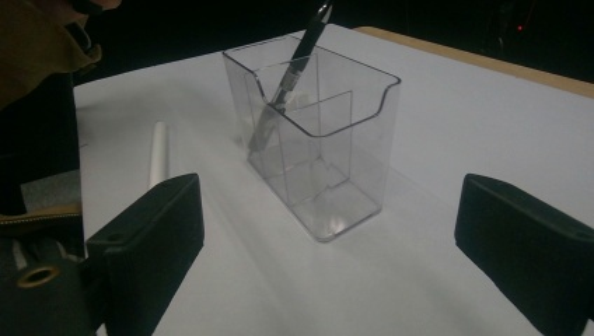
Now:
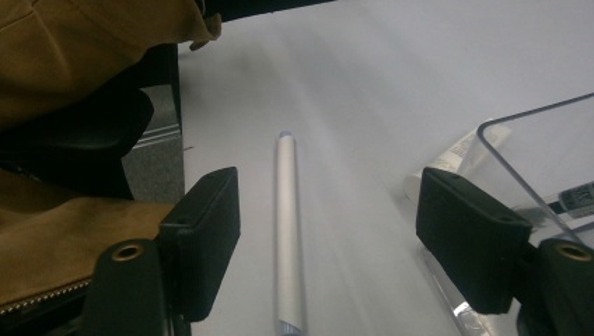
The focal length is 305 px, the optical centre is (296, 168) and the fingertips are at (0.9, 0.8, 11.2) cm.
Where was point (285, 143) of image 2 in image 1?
[158, 127]
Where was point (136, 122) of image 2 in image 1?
[33, 151]
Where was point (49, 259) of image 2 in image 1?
out of view
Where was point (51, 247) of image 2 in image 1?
out of view
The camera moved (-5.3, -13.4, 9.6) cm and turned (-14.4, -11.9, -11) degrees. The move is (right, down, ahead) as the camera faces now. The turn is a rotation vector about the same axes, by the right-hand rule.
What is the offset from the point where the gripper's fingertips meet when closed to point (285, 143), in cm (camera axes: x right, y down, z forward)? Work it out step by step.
In image 1: (158, 127)
Lens distortion: small
Without the rotation = (158, 127) rotated by (14.4, 11.9, 11) degrees = (239, 30)
Parallax in y = 30 − 143 = -113 px
Pixels from centre = 30 − 168 = -138 px
Depth = (focal length × move down − pixels from centre × move ahead) ÷ parallax = (305 × (-13.4) − (-138) × 9.6) ÷ (-113) = (-4087 − (-1324.8)) ÷ (-113) = -2762.2 ÷ (-113) = 24.4 cm
Right of the camera = (x − centre x) × depth ÷ focal length = (285 − 296) × 24.4 ÷ 305 = -0.9 cm
Down from the camera = (y − centre y) × depth ÷ focal length = (143 − 168) × 24.4 ÷ 305 = -2.0 cm
Offset = (right, down, depth) − fingertips = (-0.9, -2.0, 24.4) − (0.9, 0.8, 11.2) = (-1.8, -2.8, 13.2) cm
Between the fingers? no
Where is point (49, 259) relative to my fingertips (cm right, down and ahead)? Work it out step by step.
In image 1: out of view, so can't triangulate
Depth by eye ≈ 18.6 cm
Right of the camera = (x − centre x) × depth ÷ focal length = (49 − 296) × 18.6 ÷ 305 = -15.1 cm
Down from the camera = (y − centre y) × depth ÷ focal length = (259 − 168) × 18.6 ÷ 305 = 5.5 cm
Offset = (right, down, depth) − fingertips = (-15.1, 5.5, 18.6) − (0.9, 0.8, 11.2) = (-16.0, 4.7, 7.4) cm
Between the fingers? no
